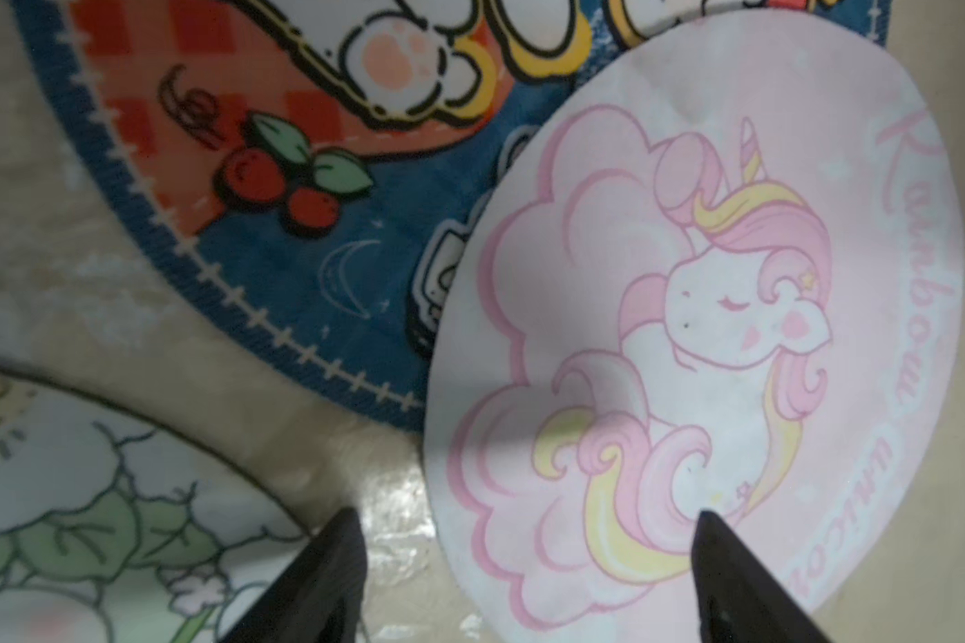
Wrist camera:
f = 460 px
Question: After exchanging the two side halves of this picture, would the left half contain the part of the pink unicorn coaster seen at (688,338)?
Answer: yes

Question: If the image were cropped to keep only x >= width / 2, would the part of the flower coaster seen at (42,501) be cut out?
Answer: yes

